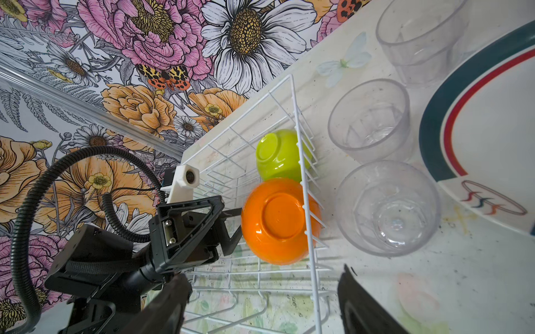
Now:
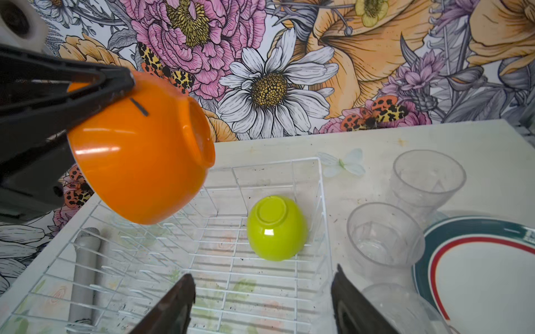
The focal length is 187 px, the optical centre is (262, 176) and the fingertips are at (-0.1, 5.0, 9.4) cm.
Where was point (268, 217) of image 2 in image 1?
[266, 154]
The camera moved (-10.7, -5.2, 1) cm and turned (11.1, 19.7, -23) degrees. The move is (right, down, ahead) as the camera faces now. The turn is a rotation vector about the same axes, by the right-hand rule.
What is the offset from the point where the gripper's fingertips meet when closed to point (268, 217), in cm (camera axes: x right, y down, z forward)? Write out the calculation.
Same point in image 1: (266, 154)
Lens distortion: small
Corrected for the turn = (266, 154) rotated by (-11.1, -19.7, 23) degrees = (203, 180)
Shift in x = 203 - 268 = -65 px
Pixels from centre = 203 - 262 = -59 px
Depth = (focal length * move right - pixels from centre * move ahead) / shift = (187 * (-10.7) - (-59) * 1) / (-65) = (-2000.9 - (-59)) / (-65) = -1941.9 / (-65) = 29.9 cm
Right of the camera ≈ 1.0 cm
Down from the camera ≈ 6.1 cm
From the fingertips = (right, down, depth) - fingertips = (1.0, 6.1, 29.9) - (-0.1, 5.0, 9.4) = (1.1, 1.1, 20.5) cm
If I closed now, would that point be between the fingertips? no
